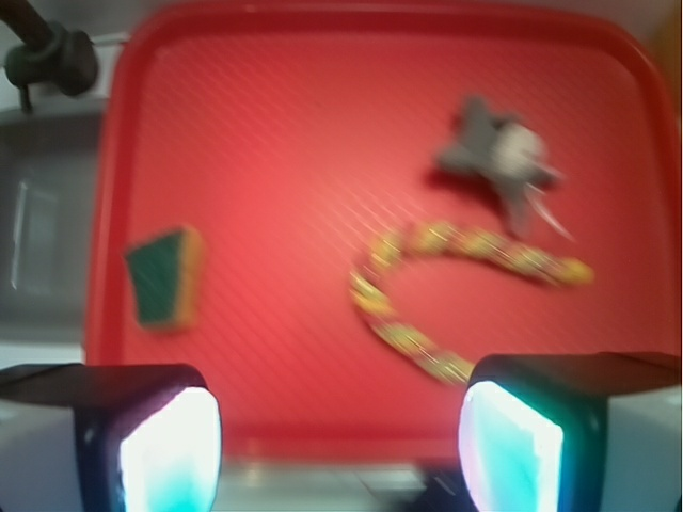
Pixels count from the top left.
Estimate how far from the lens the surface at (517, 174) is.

About 25.3 cm.

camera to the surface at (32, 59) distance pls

About 26.1 cm.

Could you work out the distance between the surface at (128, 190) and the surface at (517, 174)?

About 29.7 cm.

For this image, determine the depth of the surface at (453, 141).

About 27.6 cm.

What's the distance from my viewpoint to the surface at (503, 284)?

About 26.0 cm.

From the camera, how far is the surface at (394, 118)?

About 28.0 cm.

